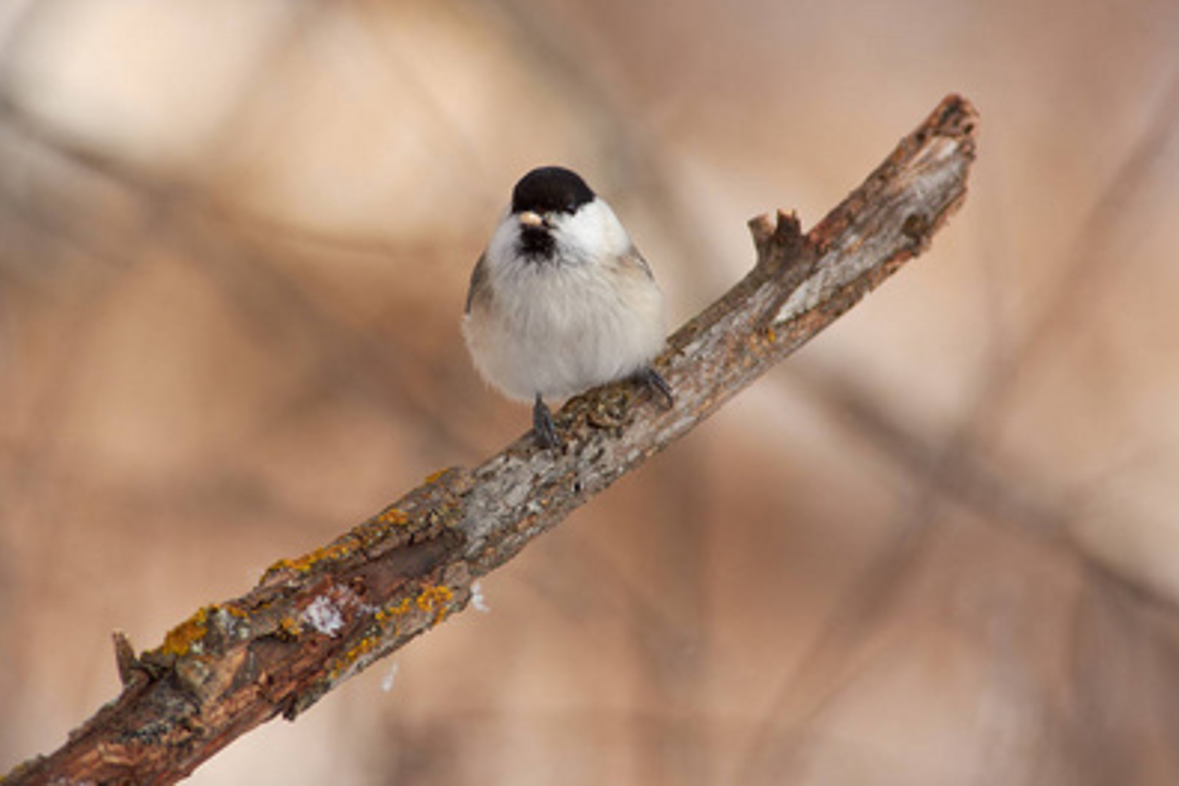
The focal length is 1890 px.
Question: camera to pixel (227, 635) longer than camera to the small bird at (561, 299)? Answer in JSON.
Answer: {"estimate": false}

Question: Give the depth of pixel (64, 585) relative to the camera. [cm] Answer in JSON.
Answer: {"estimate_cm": 70.2}

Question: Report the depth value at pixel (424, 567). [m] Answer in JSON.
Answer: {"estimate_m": 0.472}

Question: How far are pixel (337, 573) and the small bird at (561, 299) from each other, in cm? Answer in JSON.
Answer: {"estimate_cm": 11.1}

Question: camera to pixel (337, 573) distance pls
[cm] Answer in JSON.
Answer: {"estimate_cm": 46.1}

